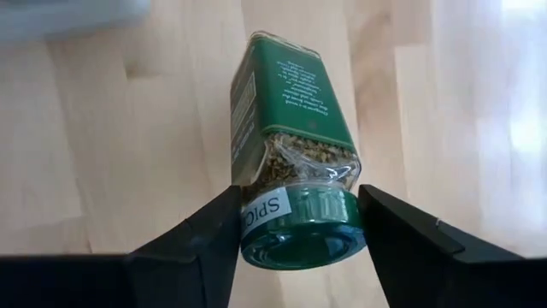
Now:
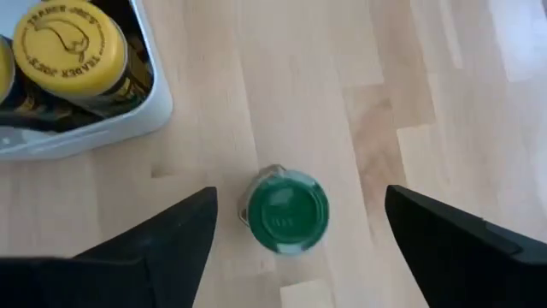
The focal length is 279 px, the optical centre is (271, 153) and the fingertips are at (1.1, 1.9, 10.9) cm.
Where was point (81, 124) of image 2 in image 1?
out of view
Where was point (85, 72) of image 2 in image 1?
out of view
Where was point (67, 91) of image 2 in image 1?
out of view
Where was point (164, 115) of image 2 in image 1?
[140, 2]
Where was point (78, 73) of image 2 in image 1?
out of view
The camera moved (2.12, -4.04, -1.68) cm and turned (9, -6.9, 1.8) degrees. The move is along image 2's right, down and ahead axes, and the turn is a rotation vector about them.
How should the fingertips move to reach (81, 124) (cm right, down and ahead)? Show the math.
Same point in image 1: out of view, so can't triangulate
Depth: about 20.8 cm
Right of the camera: about -14.4 cm
Down from the camera: about -2.2 cm
Offset = (right, down, depth) - fingertips = (-14.4, -2.2, 20.8) - (1.1, 1.9, 10.9) = (-15.5, -4.1, 9.9) cm
Would the fingertips close on that exact spot? no
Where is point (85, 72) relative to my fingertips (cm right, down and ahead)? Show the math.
Same point in image 1: out of view, so can't triangulate
Depth: about 13.6 cm
Right of the camera = (x - centre x) * depth / focal length = (85 - 271) * 13.6 / 279 = -9.1 cm
Down from the camera = (y - centre y) * depth / focal length = (72 - 153) * 13.6 / 279 = -3.9 cm
Offset = (right, down, depth) - fingertips = (-9.1, -3.9, 13.6) - (1.1, 1.9, 10.9) = (-10.2, -5.8, 2.7) cm
Would the fingertips close on that exact spot? no
